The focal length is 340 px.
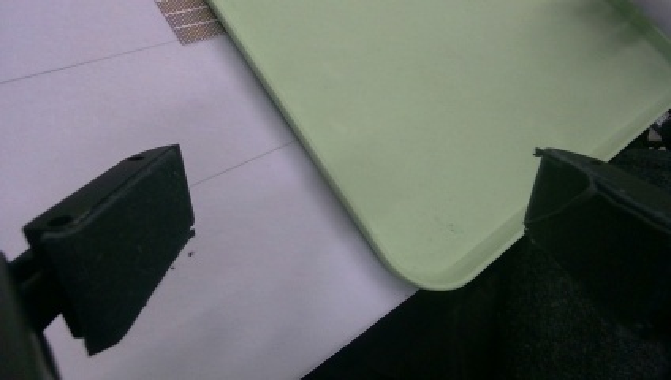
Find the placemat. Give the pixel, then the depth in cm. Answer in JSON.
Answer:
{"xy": [190, 18], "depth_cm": 21.8}

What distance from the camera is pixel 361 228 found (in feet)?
0.591

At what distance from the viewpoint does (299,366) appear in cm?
15.4

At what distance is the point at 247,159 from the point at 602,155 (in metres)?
0.252

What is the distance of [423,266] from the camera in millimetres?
186

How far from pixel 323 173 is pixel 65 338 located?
0.133m

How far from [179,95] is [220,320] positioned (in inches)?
4.91

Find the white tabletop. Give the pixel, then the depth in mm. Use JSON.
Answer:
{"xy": [160, 103], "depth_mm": 189}

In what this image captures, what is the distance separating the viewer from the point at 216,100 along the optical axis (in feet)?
0.653

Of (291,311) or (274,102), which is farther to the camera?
(274,102)

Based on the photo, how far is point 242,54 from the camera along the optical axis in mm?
211

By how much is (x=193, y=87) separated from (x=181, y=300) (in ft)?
0.389

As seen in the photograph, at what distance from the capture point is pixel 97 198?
0.062 meters

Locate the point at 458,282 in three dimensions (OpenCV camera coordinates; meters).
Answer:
(0.063, 0.047, 0.176)

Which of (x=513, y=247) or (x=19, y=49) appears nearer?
(x=19, y=49)

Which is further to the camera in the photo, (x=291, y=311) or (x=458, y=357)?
(x=458, y=357)

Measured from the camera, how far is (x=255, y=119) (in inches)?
7.90

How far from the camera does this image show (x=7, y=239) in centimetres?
14.5

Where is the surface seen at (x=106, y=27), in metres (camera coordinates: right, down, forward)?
(-0.134, -0.095, 0.200)
